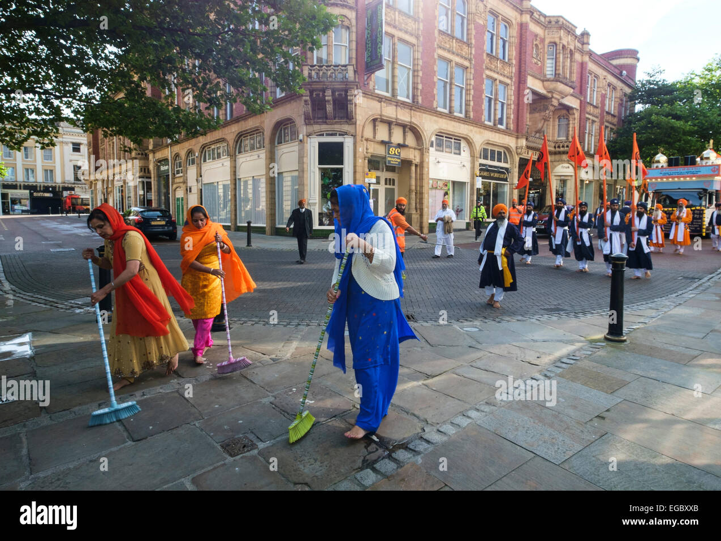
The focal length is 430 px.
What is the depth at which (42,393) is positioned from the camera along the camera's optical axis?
12.7ft

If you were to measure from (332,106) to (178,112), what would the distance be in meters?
9.50

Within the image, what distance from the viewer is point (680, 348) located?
5.21 meters

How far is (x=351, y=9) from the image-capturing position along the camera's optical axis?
61.8ft

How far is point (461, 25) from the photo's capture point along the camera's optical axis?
79.0 feet

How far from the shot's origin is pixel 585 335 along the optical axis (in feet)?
18.8

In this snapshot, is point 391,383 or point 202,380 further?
point 202,380

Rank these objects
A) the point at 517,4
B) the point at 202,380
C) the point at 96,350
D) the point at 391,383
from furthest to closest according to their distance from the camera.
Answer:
the point at 517,4 > the point at 96,350 > the point at 202,380 > the point at 391,383

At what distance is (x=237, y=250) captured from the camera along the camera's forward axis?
16234 millimetres

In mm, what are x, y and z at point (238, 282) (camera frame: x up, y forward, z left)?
(-140, 5108, 1469)

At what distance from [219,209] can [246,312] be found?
74.7 feet

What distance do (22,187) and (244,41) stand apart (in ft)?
249

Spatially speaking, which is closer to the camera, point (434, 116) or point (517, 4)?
point (434, 116)

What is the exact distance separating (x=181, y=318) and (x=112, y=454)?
4.16 meters

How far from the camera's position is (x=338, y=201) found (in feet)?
10.3

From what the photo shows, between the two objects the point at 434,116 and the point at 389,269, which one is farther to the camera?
the point at 434,116

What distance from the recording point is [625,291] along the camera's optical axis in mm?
9168

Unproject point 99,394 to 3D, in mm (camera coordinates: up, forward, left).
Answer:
(-1132, 3888, 2393)

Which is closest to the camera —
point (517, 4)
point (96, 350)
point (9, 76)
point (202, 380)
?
point (202, 380)

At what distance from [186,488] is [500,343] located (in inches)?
159

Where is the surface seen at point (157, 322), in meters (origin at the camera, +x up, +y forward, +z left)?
(-0.49, 4.01, 1.92)

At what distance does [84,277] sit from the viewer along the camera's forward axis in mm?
10243

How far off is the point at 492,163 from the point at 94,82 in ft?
74.5
